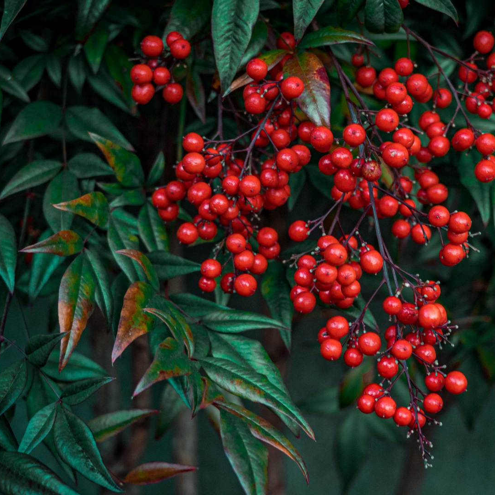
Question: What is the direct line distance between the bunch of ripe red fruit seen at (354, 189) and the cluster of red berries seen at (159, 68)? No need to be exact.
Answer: That's roughly 3 inches.

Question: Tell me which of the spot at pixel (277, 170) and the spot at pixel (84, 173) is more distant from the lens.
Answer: That would be the spot at pixel (84, 173).

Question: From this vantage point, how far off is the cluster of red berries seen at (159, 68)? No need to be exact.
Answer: I'd say 9 inches.

